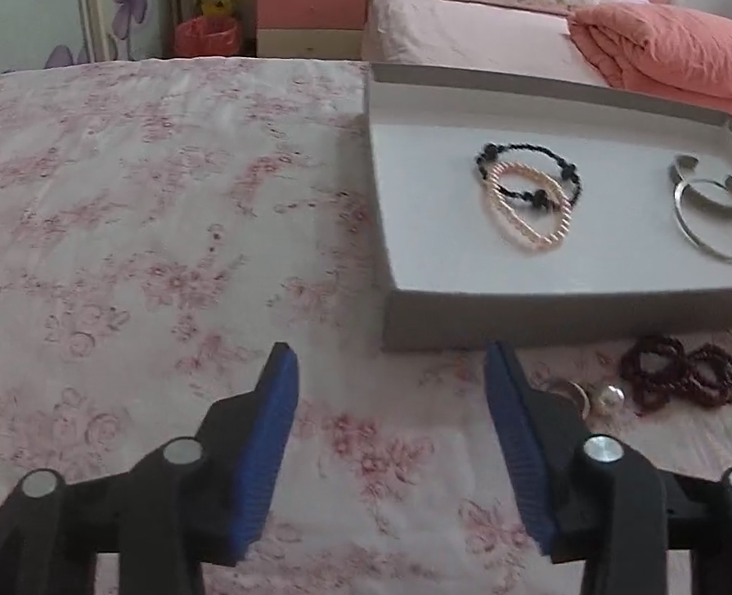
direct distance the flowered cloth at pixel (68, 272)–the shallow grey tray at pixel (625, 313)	24.9 cm
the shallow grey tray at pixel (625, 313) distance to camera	18.7 cm
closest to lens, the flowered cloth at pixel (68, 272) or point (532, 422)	Point (532, 422)
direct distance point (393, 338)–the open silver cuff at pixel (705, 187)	27.5 cm
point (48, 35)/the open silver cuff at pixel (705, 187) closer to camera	The open silver cuff at pixel (705, 187)
